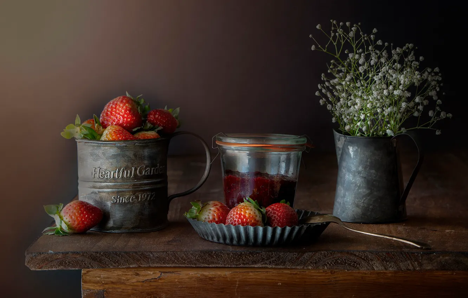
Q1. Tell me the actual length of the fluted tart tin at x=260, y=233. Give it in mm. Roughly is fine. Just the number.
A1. 116

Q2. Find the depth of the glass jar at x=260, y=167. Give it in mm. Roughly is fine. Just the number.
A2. 694

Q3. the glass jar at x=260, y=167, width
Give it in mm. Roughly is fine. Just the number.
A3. 77

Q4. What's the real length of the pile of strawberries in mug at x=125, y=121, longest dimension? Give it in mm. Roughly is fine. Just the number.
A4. 114

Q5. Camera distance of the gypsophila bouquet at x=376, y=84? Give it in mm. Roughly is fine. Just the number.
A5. 702

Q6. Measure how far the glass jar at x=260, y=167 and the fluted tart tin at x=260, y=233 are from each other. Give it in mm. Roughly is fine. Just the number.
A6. 96

